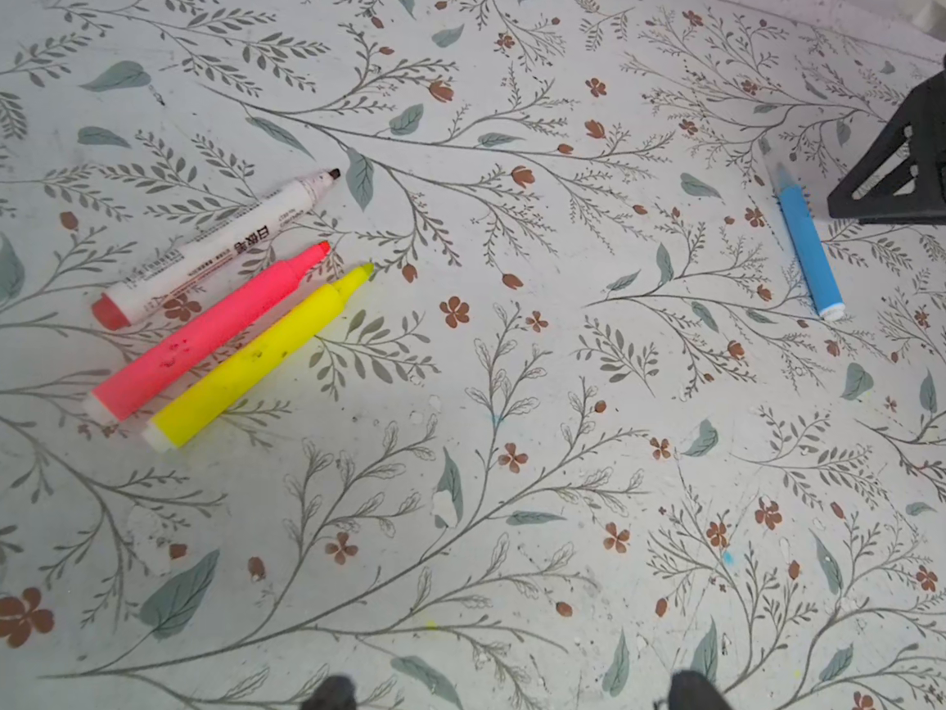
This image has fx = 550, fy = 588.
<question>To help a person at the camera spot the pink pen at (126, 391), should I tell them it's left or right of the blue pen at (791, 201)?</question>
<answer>left</answer>
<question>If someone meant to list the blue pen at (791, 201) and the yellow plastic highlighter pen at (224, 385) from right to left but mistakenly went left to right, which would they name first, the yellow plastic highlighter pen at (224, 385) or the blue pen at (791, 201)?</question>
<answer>the yellow plastic highlighter pen</answer>
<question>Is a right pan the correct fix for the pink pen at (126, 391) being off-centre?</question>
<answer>no</answer>
